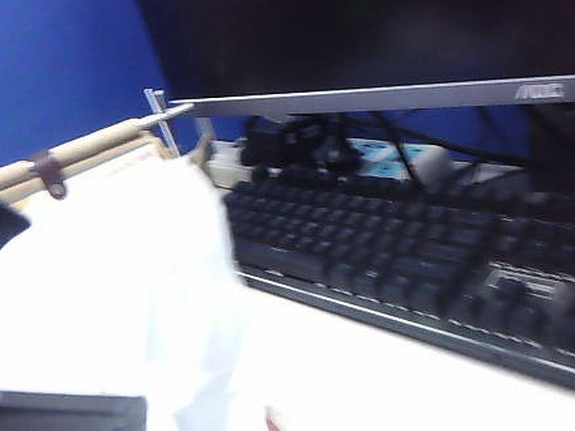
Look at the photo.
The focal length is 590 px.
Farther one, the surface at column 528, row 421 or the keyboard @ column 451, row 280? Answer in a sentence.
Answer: Depth comparison of the surface at column 528, row 421 and the keyboard @ column 451, row 280: the farther is the keyboard @ column 451, row 280.
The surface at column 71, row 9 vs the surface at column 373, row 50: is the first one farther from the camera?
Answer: yes
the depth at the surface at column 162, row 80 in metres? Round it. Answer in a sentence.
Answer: Along the camera's viewing axis, the surface at column 162, row 80 is 0.52 meters out.
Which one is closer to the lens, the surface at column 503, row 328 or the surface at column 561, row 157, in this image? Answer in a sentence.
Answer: Checking the surface at column 503, row 328 against the surface at column 561, row 157, the one with less depth is the surface at column 503, row 328.
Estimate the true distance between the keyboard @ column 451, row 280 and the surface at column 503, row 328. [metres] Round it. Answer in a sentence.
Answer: The actual distance between the keyboard @ column 451, row 280 and the surface at column 503, row 328 is close to 0.05 meters.
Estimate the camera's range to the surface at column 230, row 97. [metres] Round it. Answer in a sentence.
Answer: The surface at column 230, row 97 is at a depth of 0.48 meters.
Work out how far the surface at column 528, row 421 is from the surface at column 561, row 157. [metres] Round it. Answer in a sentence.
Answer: The estimated distance from the surface at column 561, row 157 to the surface at column 528, row 421 is 0.20 meters.
